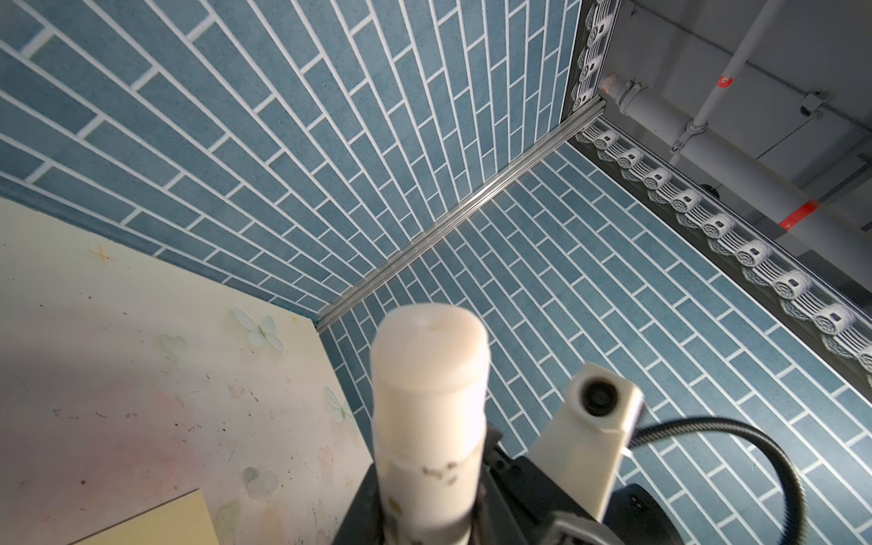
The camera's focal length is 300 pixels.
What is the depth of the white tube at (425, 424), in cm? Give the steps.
Actual span ≈ 2.5 cm
Edges: (372, 424), (486, 424)
Span in pixels = 486 − 372 = 114 px
Distance = focal length × actual span ÷ span in pixels = 300 × 2.5 ÷ 114 = 6.6 cm
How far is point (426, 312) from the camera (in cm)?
6.7
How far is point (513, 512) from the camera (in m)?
0.167
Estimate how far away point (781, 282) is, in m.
0.608
